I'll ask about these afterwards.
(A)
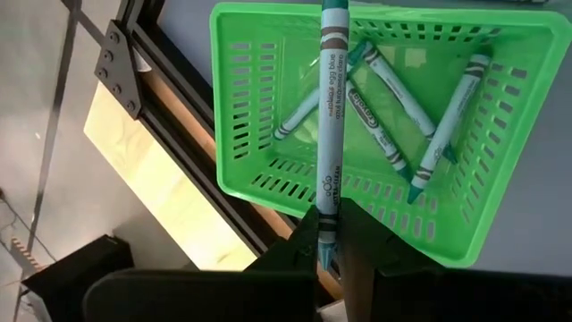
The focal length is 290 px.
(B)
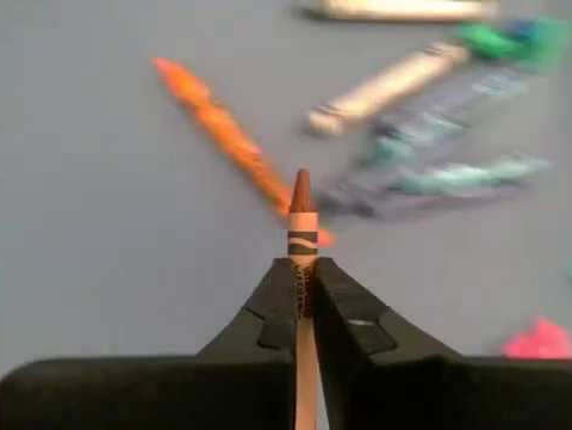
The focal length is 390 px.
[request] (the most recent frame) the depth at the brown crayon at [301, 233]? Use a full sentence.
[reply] The scene depth at the brown crayon at [301, 233] is 4 inches.
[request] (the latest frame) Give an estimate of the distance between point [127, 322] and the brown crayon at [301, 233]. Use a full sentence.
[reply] As the crow flies, point [127, 322] to the brown crayon at [301, 233] is 3 inches.
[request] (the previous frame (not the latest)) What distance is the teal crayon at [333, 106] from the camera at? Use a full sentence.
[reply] The image puts the teal crayon at [333, 106] at a depth of 3 inches.
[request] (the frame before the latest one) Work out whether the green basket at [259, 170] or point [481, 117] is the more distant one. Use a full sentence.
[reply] Comparing how far the green basket at [259, 170] and point [481, 117] are from the camera, the farther is the green basket at [259, 170].
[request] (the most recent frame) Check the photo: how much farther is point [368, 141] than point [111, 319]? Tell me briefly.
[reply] Depth-wise, point [368, 141] exceeds point [111, 319] by 1 inch.
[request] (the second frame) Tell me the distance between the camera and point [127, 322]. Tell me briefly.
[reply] Point [127, 322] lies at roughly 6 inches from the camera.
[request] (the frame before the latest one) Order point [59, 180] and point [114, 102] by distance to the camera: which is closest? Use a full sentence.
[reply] Of the two, point [59, 180] and point [114, 102], the one nearest the camera is point [114, 102].
